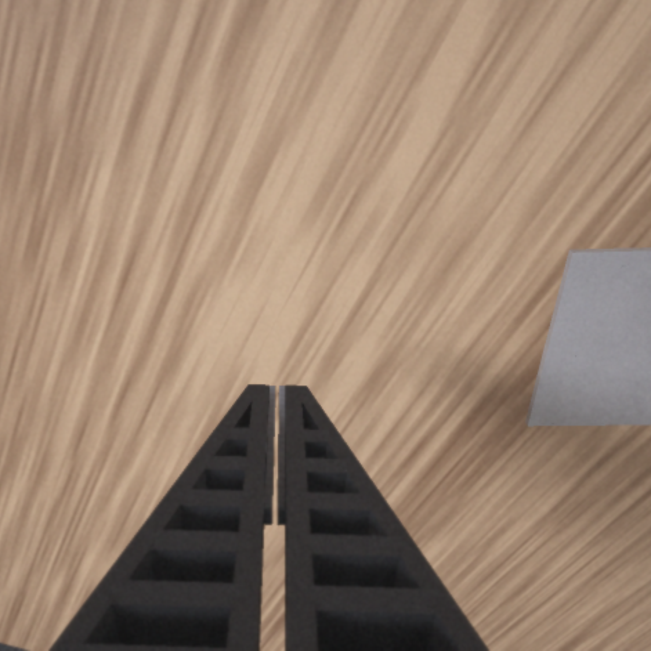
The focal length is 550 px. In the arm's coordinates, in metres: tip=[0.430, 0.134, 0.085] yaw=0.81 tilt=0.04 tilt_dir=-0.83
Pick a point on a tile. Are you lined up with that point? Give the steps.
Tile: pixel (628, 340)
Going straight down, the gripper lands at: (280, 280)
Offset right in the image ≈ 0.109 m
Offset up in the image ≈ -0.017 m
Image right, in the arm's axes = (cos(yaw), sin(yaw)) = (cos(0.81), sin(0.81)) = (0.689, 0.724)
Image up, in the arm's axes = (-sin(yaw), cos(yaw)) = (-0.724, 0.689)
Move = offset right × image right + offset up × image up = 0.109 × (0.689, 0.724) + (-0.017) × (-0.724, 0.689) = (0.087, 0.067) m
Target = tip + move = (0.430, 0.134) + (0.087, 0.067) = (0.517, 0.201) m
Distance to move = √(0.087² + 0.067²) = 0.110 m
Lined up (within 0.02 m)? 0.110 ≥ 0.02, so no
